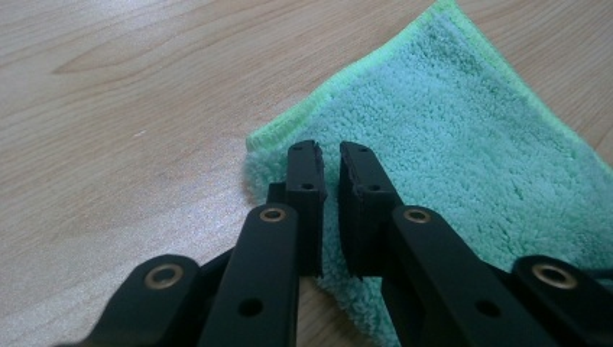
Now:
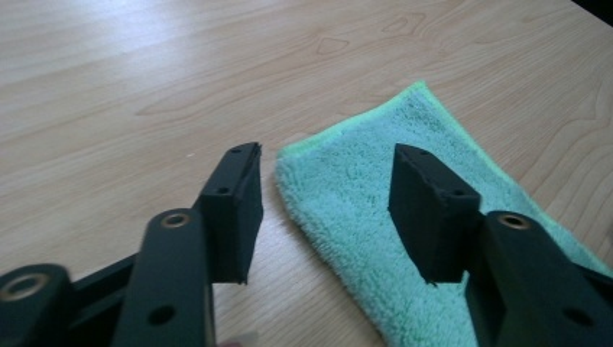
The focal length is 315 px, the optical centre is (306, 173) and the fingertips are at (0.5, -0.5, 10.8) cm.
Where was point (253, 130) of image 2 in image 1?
[233, 92]
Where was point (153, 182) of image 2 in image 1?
[85, 180]
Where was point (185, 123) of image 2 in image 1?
[131, 84]
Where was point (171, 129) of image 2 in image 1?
[109, 94]
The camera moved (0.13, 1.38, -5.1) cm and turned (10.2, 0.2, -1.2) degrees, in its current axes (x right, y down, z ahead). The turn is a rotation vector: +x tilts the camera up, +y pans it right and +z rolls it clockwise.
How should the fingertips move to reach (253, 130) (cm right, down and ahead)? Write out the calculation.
In image 1: (233, 92)
Lens distortion: small
With the camera's turn undone = (233, 92) rotated by (-10.2, -0.2, 1.2) degrees = (235, 148)
Disparity in x = 235 − 253 = -18 px
Pixels from centre = 235 − 306 = -71 px
Depth = (focal length × move right − pixels from centre × move ahead) / disparity = (315 × 0.13 − (-71) × (-5.1)) / (-18) = (40.95 − 362.1) / (-18) = -321.15 / (-18) = 17.8 cm
Right of the camera = (x − centre x) × depth / focal length = (253 − 306) × 17.8 / 315 = -3.0 cm
Down from the camera = (y − centre y) × depth / focal length = (130 − 173) × 17.8 / 315 = -2.4 cm
Offset = (right, down, depth) − fingertips = (-3.0, -2.4, 17.8) − (0.5, -0.5, 10.8) = (-3.5, -1.9, 7.0) cm
Between the fingers? no
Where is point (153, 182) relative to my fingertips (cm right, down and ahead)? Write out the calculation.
In image 1: (85, 180)
Lens distortion: small
With the camera's turn undone = (85, 180) rotated by (-10.2, -0.2, 1.2) degrees = (78, 232)
Disparity in x = 78 − 153 = -75 px
Pixels from centre = 78 − 306 = -228 px
Depth = (focal length × move right − pixels from centre × move ahead) / disparity = (315 × 0.13 − (-228) × (-5.1)) / (-75) = (40.95 − 1162.8) / (-75) = -1121.85 / (-75) = 15.0 cm
Right of the camera = (x − centre x) × depth / focal length = (153 − 306) × 15.0 / 315 = -7.3 cm
Down from the camera = (y − centre y) × depth / focal length = (182 − 173) × 15.0 / 315 = 0.4 cm
Offset = (right, down, depth) − fingertips = (-7.3, 0.4, 15.0) − (0.5, -0.5, 10.8) = (-7.8, 0.9, 4.2) cm
Between the fingers? no
